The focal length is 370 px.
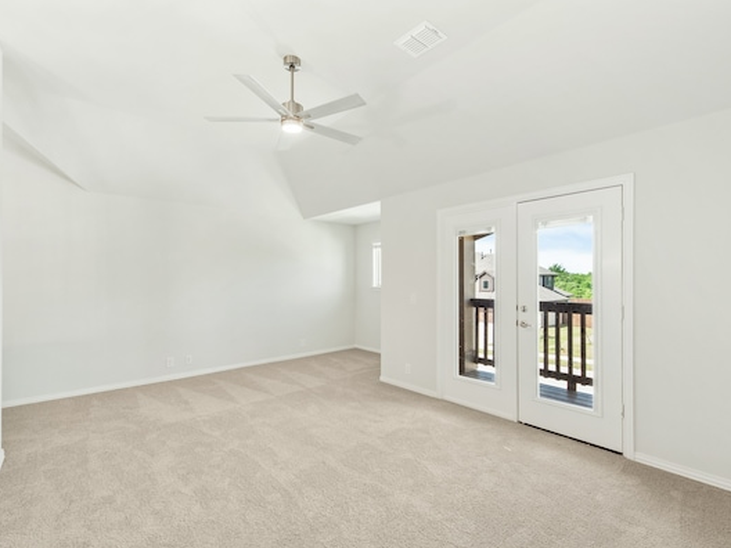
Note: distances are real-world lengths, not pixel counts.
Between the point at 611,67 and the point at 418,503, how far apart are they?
10.1 ft

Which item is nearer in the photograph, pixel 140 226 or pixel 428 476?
pixel 428 476

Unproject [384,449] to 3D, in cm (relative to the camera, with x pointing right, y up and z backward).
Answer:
(15, -144, -299)

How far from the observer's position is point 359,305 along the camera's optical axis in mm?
7322

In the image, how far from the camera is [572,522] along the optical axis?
206 cm

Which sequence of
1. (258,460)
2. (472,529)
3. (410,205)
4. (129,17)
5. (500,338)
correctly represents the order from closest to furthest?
(472,529) → (129,17) → (258,460) → (500,338) → (410,205)

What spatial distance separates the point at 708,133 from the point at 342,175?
3.56m

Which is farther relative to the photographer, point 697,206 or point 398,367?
point 398,367

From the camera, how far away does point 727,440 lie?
240cm

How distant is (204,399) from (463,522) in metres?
3.28

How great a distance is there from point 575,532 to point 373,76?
3.28 meters

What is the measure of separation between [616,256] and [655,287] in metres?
0.34

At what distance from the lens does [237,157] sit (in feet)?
15.9

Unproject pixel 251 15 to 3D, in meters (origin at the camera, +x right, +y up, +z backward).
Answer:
(-0.70, 1.58, -2.32)

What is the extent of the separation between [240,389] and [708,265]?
471 centimetres

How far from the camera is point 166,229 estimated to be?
5200 mm

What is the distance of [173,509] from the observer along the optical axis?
221 cm

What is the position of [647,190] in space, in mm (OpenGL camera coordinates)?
(2121, 626, -2767)

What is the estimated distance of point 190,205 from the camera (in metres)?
5.38

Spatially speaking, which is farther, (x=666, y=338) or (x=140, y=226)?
(x=140, y=226)

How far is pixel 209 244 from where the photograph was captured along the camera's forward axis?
5.56m

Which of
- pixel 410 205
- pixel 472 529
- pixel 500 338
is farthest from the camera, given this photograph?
pixel 410 205

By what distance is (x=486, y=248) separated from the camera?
12.6 feet
